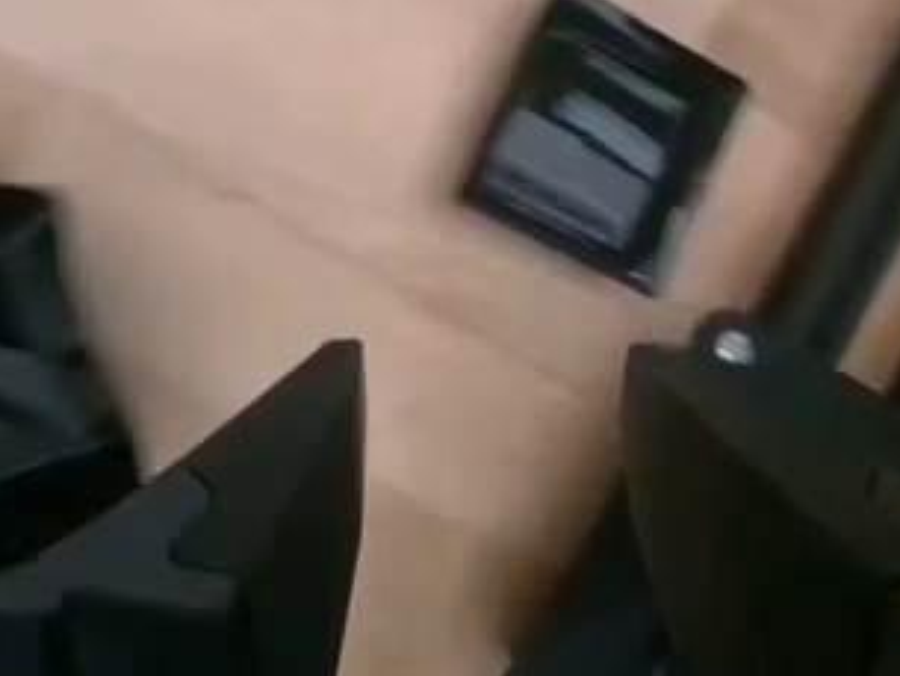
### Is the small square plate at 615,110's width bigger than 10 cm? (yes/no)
no

